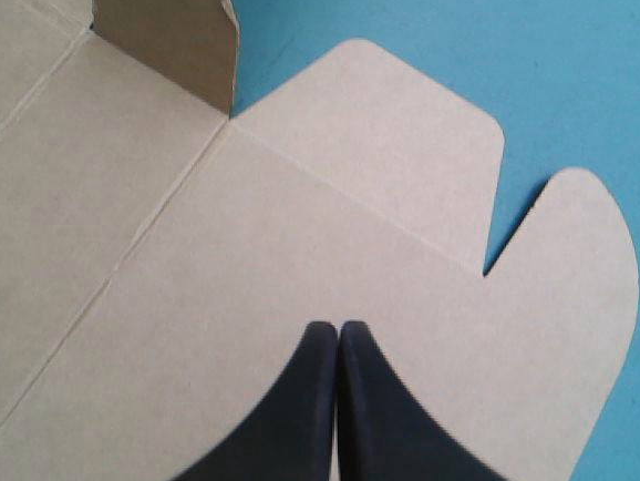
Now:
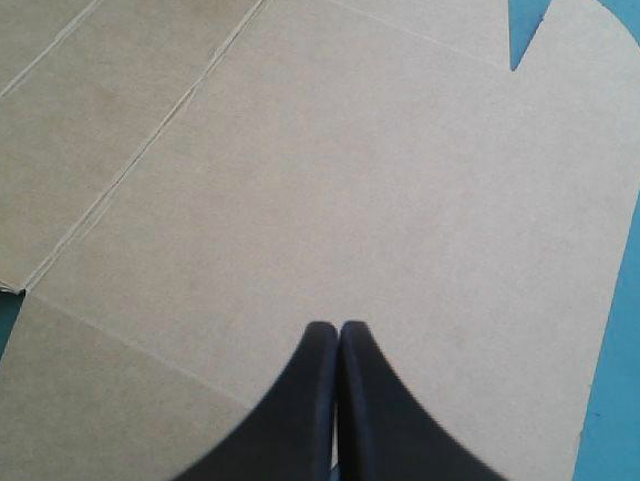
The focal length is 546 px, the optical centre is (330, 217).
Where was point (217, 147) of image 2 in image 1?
[127, 371]
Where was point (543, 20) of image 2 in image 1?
[533, 206]
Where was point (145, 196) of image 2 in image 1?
[38, 437]
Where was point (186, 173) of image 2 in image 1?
[87, 406]
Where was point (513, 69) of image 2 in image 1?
[485, 273]
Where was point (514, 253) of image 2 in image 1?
out of view
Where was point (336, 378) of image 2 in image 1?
on the gripper
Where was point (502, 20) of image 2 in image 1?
[487, 198]
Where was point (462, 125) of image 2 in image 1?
[413, 350]
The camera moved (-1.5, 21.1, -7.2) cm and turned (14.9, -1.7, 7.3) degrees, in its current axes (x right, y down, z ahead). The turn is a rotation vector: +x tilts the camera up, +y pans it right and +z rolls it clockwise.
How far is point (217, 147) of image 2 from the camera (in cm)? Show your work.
In image 1: (127, 371)
Lens distortion: small
Corrected for the turn = (127, 371) rotated by (-14.9, 1.7, -7.3) degrees = (155, 565)
Disparity in y = 565 - 147 = 418 px
Pixels from centre = 565 - 217 = 348 px
Depth = (focal length × move down - pixels from centre × move ahead) / disparity = (546 × 21.1 - 348 × (-7.2)) / 418 = (11520.6 - (-2505.6)) / 418 = 14026.2 / 418 = 33.6 cm
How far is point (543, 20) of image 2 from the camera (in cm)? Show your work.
In image 1: (533, 206)
Lens distortion: small
Corrected for the turn = (533, 206) rotated by (-14.9, 1.7, -7.3) degrees = (563, 323)
Disparity in y = 323 - 20 = 303 px
Pixels from centre = 323 - 217 = 106 px
Depth = (focal length × move down - pixels from centre × move ahead) / disparity = (546 × 21.1 - 106 × (-7.2)) / 303 = (11520.6 - (-763.2)) / 303 = 12283.8 / 303 = 40.5 cm
